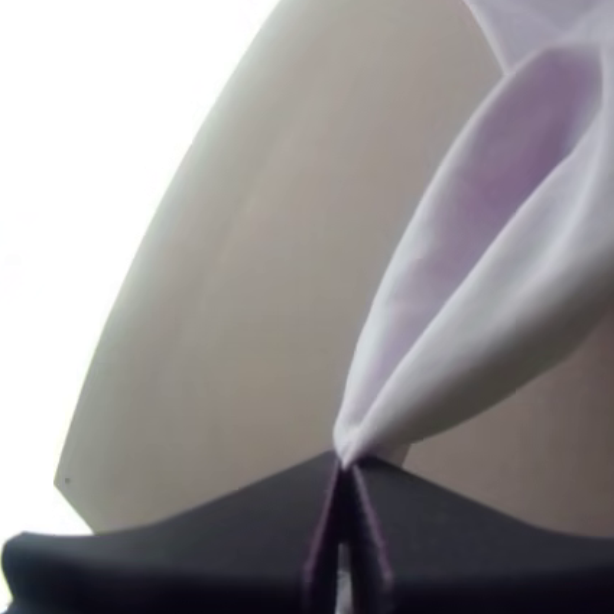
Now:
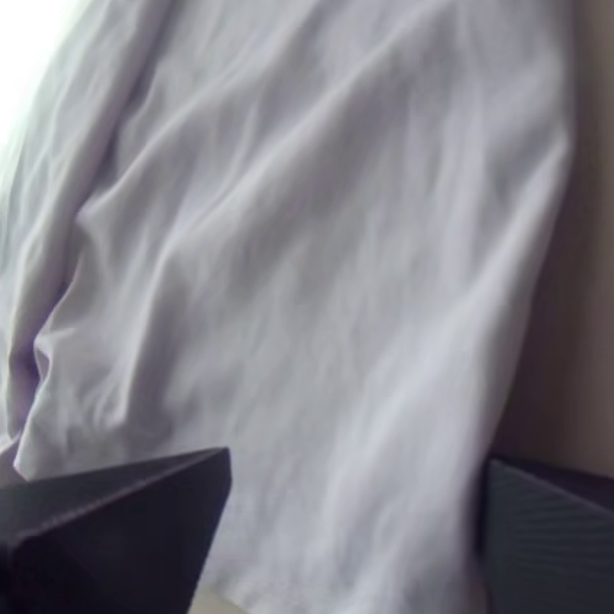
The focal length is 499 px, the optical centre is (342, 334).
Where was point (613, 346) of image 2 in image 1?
out of view
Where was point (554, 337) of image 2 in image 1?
out of view
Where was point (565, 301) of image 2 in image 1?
out of view
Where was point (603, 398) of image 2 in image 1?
out of view
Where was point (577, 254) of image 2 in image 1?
out of view
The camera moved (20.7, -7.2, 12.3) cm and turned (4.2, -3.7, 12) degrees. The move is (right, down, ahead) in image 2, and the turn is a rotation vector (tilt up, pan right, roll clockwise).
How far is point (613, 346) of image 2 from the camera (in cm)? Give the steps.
In image 1: out of view, so can't triangulate
Depth by eye ≈ 10.4 cm
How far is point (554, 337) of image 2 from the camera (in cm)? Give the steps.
In image 1: out of view, so can't triangulate
Depth by eye ≈ 11.1 cm
